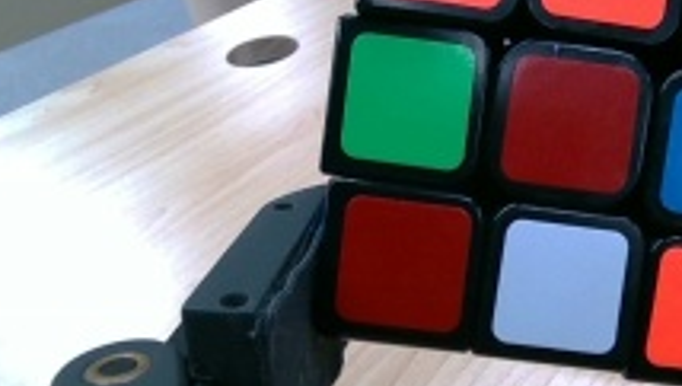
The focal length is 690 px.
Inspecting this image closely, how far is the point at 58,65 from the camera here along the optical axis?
6.426 ft

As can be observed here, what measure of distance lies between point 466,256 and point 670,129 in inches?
1.20

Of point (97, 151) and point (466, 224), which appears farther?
point (97, 151)

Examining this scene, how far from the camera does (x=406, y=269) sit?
8.9cm

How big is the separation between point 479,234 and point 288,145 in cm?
30.3

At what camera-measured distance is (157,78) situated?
489mm

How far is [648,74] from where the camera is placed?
3.30 inches

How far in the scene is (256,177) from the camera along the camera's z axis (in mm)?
365

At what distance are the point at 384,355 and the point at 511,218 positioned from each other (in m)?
0.171

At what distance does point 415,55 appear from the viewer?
0.292ft

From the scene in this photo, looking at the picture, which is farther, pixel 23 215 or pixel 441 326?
pixel 23 215

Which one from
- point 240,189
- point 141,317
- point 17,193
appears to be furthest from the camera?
point 17,193

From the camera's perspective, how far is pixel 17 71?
1.678 m

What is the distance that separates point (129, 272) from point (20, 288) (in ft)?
0.151

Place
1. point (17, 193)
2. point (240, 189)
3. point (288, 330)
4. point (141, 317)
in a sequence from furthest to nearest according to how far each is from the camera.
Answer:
point (17, 193) → point (240, 189) → point (141, 317) → point (288, 330)

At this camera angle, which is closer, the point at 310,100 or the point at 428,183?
the point at 428,183

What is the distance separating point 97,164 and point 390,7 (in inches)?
13.49

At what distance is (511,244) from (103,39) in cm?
208.9

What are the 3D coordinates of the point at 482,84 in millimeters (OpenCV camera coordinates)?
(18, -14, 87)

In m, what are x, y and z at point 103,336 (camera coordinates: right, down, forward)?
(-0.090, 0.056, 0.288)

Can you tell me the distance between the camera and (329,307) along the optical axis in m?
0.091

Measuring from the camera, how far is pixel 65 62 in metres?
1.975

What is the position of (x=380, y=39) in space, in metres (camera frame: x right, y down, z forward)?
(0.006, -0.020, 0.090)
